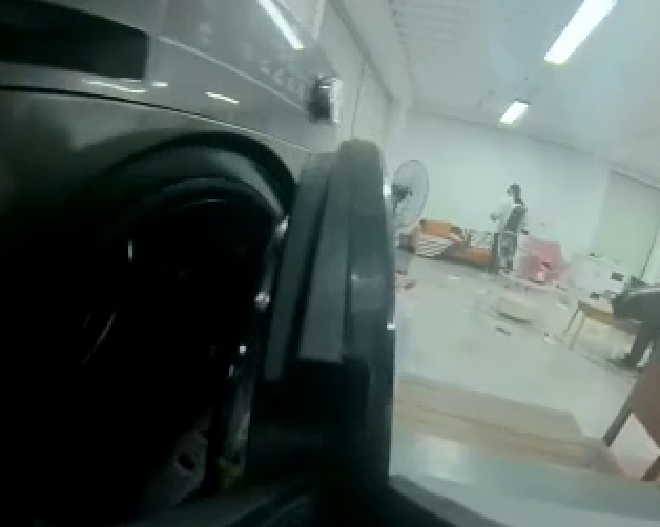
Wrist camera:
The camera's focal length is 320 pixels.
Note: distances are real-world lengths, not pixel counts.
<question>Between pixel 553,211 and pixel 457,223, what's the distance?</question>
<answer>around 1.90 m</answer>
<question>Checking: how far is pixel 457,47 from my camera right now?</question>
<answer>around 3.57 m</answer>
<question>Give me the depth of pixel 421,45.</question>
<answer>around 3.80 m</answer>
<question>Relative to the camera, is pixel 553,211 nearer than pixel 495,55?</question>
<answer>no</answer>
